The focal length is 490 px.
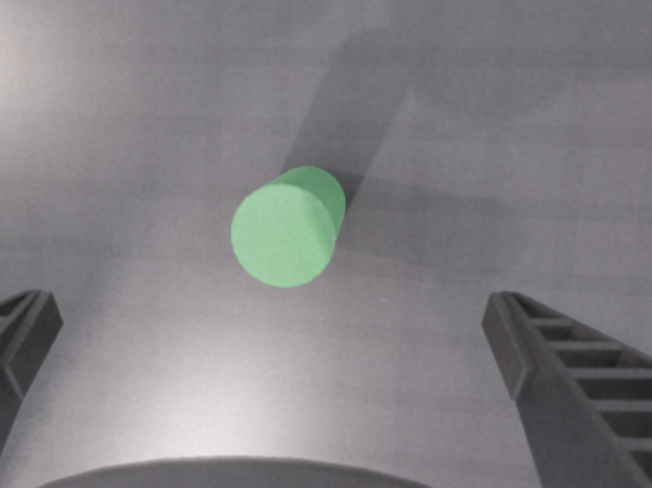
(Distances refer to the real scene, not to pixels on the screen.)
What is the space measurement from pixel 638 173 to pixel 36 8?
0.207m

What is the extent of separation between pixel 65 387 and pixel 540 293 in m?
0.180

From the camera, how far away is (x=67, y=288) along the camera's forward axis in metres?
0.184

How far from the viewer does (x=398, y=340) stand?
0.580ft

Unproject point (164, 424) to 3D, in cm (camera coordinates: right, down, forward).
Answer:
(-6.3, 6.9, 19.4)

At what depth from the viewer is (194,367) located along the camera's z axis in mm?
187

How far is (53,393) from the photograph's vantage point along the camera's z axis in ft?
0.644

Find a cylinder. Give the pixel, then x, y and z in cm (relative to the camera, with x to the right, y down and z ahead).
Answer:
(289,227), at (-0.9, -0.4, 12.0)

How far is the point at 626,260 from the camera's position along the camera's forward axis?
0.163 m

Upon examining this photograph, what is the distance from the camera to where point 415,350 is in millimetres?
177

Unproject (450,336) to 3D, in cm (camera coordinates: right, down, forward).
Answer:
(4.2, 3.1, 17.4)

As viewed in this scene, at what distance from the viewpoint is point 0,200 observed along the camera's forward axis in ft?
0.585

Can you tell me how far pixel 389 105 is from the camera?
0.515 ft
